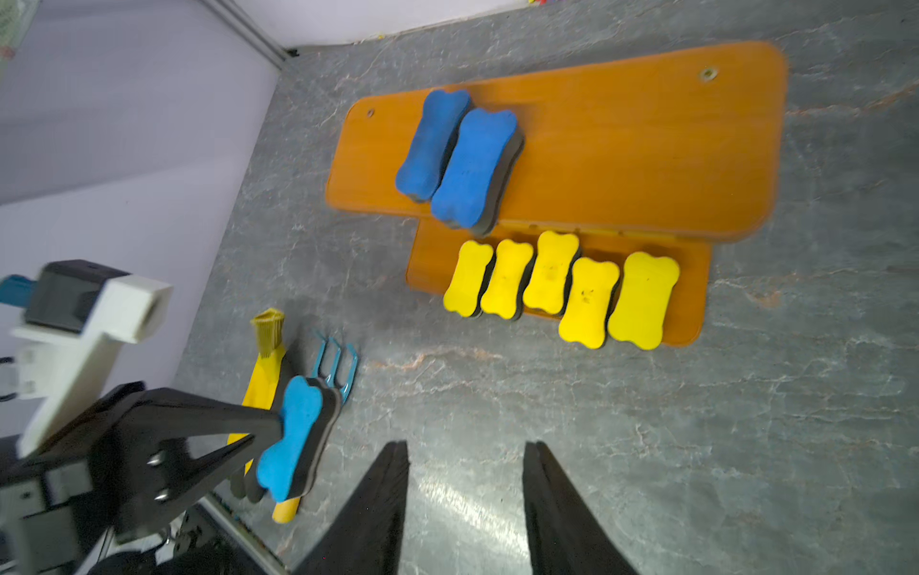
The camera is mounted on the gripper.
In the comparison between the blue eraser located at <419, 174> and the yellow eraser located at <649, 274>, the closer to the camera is the blue eraser.
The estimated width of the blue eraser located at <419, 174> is 1 in.
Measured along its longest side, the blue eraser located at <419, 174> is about 3 in.
